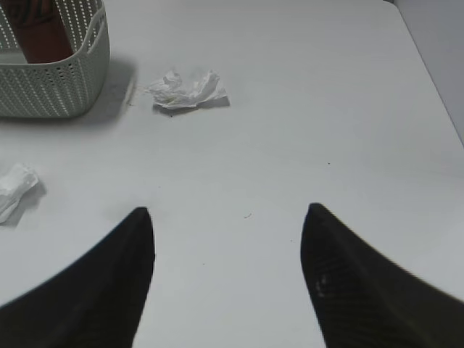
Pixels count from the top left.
I'm the arm. In my wrist camera, how far is the cola at pixel <46, 32> above or below where I'm pointing? -> To bring the jaws onto the cola at pixel <46, 32> vertically in the wrist view, the gripper should travel 39mm up.
Side offset from my fingertips to the cola at pixel <46, 32>? -> The side offset from the fingertips to the cola at pixel <46, 32> works out to 192mm to the left.
Tell me the gap between the fingertips and the basket at pixel <66, 80>. -> Straight-line range from the fingertips to the basket at pixel <66, 80>: 321mm.
What is the distance between the camera and the cola at pixel <46, 32>? -> From the lens, the cola at pixel <46, 32> is about 387mm away.
